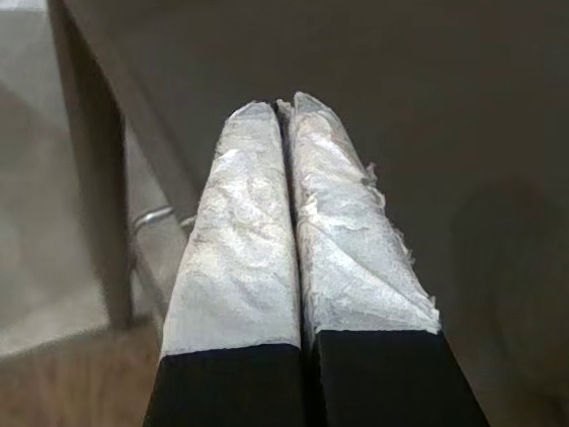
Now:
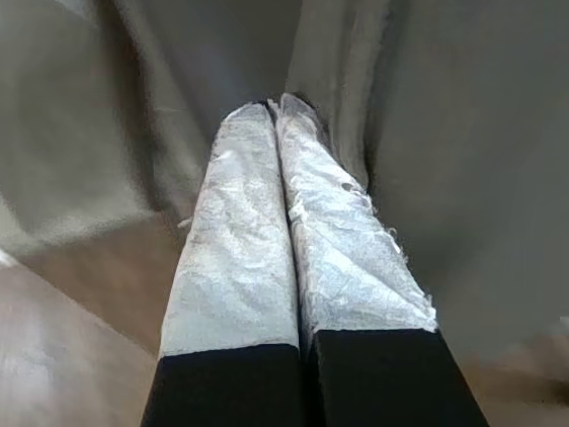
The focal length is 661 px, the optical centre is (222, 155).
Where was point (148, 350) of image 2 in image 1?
hidden
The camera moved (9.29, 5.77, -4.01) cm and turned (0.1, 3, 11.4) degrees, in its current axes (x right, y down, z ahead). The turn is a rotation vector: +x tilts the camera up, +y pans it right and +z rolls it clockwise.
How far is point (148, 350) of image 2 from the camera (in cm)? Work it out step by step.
In image 1: hidden, so can't triangulate
Estimated depth ≈ 78.0 cm
